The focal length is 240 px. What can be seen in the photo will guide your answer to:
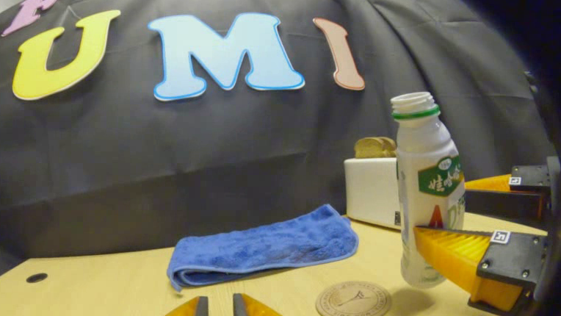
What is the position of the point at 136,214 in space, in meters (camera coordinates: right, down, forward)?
(-0.372, 0.161, 0.518)

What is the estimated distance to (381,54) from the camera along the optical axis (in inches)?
34.01

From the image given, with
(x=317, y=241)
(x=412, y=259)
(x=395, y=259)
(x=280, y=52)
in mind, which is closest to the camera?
(x=412, y=259)

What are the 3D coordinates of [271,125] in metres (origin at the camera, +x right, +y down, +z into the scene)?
(-0.023, -0.105, 0.670)

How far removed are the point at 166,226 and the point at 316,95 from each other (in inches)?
24.71

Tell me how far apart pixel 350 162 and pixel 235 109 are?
350 millimetres

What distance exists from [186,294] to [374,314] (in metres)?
0.28

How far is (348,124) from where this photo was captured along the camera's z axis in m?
0.78

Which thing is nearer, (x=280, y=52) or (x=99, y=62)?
(x=99, y=62)

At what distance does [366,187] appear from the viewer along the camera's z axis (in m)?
0.58

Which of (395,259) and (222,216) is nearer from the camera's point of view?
(395,259)

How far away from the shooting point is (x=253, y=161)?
64.6 centimetres

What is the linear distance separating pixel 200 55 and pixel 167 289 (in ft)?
2.21

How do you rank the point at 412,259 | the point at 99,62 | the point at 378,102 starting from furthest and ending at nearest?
the point at 378,102
the point at 99,62
the point at 412,259

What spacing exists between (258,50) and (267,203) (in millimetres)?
530

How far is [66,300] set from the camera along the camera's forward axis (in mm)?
207

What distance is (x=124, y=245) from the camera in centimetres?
49.8

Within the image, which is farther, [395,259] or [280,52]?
[280,52]

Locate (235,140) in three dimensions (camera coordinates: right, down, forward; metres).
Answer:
(-0.119, -0.054, 0.629)

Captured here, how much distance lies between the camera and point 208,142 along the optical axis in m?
0.60

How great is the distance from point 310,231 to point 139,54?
712mm

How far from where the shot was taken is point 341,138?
0.76m

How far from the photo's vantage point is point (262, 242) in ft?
1.50
